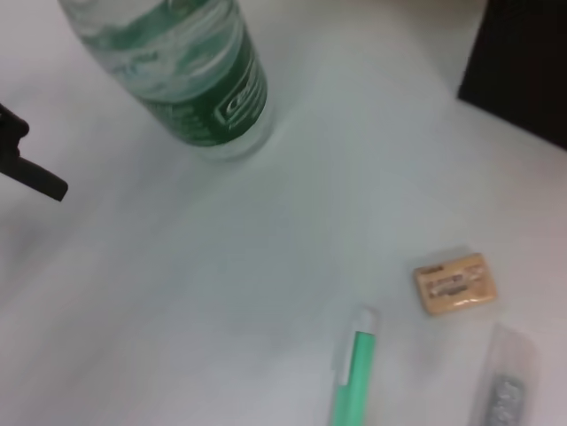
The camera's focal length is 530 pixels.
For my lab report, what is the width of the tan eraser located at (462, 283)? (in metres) 0.022 m
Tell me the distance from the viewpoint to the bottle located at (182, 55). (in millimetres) 194 mm
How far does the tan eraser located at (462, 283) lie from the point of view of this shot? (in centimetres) 24.7 cm
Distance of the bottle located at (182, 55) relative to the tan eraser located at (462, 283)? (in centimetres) 15.7 cm
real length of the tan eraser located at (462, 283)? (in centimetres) 3.2 cm
